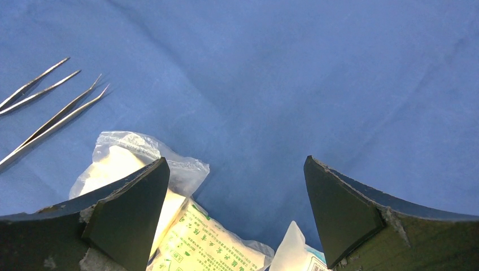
[request] How far left/right must the TCP travel to sit in line with the cloth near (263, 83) in cm? Just the number. Count right as positive.
[reply] 3
[request] State the lateral offset of the pointed tweezers near (62, 118) with respect to the gripper tips. Give it in cm. Just the number. Use signs: + is right.
[reply] -15
[request] What is the depth value of the pointed tweezers near (62, 118) in cm? Just the number.
[reply] 22
